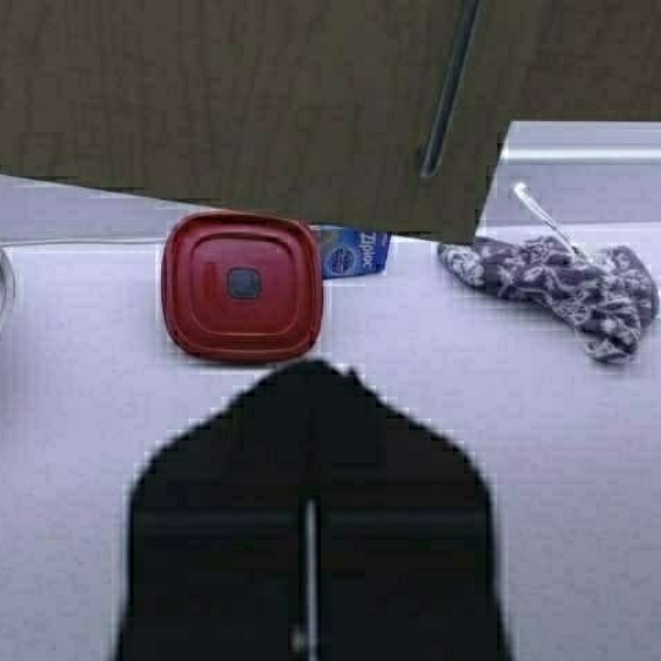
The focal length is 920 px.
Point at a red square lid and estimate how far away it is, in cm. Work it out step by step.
Location: (243, 289)
Endpoints: (161, 286), (321, 286)
Apparent span = 321 - 161 = 160 px
True span ≈ 13.8 cm
Depth = focal length × true span / apparent span = 920 × 13.8 / 160 = 79.3 cm
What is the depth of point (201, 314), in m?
0.77
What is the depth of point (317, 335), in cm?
78.6
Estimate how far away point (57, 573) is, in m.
0.58
